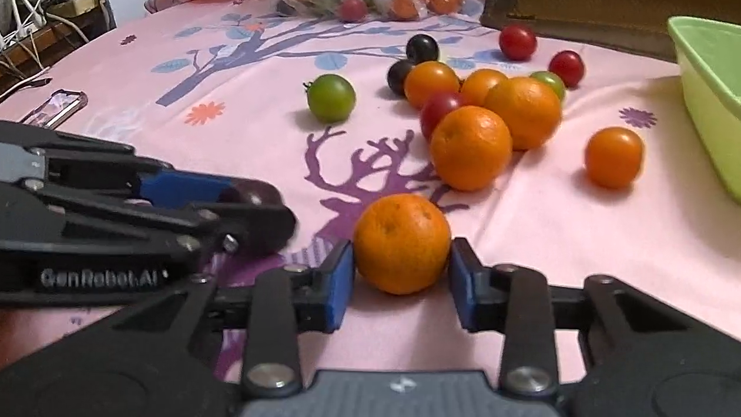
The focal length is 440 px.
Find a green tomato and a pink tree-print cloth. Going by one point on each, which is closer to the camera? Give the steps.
Green tomato: pixel (331, 97), depth: about 25.9 cm
Pink tree-print cloth: pixel (673, 269), depth: about 14.8 cm
Compare the depths: 14.8 < 25.9
Closer to the camera: pink tree-print cloth
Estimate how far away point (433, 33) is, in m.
0.401
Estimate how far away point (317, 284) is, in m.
0.101
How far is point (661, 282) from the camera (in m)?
0.144
